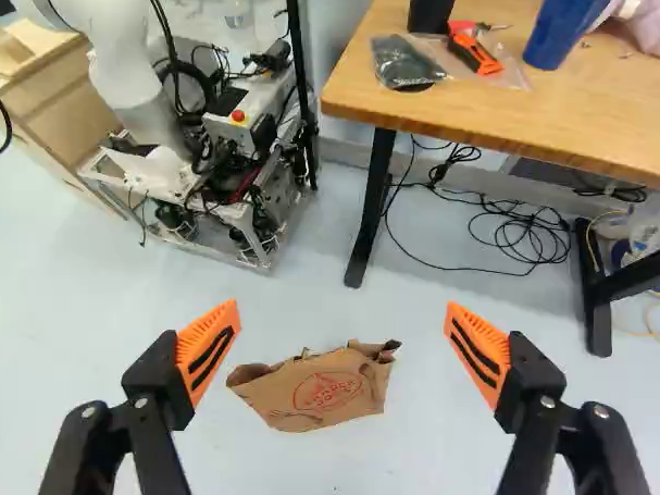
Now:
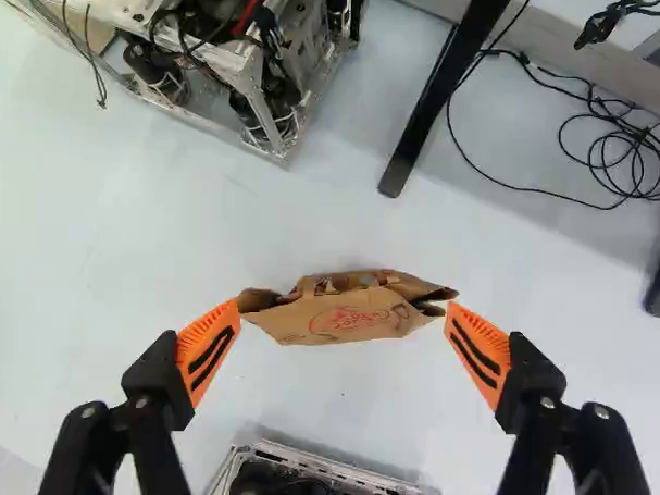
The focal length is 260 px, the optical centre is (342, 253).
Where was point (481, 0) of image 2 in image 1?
[375, 168]
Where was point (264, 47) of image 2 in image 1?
[253, 203]
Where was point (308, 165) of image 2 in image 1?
[287, 272]
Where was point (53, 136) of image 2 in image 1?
[84, 271]
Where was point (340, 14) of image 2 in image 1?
[303, 176]
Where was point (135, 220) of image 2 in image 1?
[142, 331]
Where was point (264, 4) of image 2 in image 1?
[254, 183]
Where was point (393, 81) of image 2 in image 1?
[344, 209]
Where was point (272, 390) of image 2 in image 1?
[261, 493]
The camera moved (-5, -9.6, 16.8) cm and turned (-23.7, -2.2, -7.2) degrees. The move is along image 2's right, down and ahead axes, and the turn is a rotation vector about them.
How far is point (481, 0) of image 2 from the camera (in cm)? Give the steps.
In image 1: (375, 168)
Lens distortion: too large to triangulate
Estimated depth ≈ 38.1 cm
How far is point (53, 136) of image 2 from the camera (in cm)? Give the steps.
In image 1: (84, 271)
Lens distortion: too large to triangulate
Estimated depth ≈ 72.0 cm
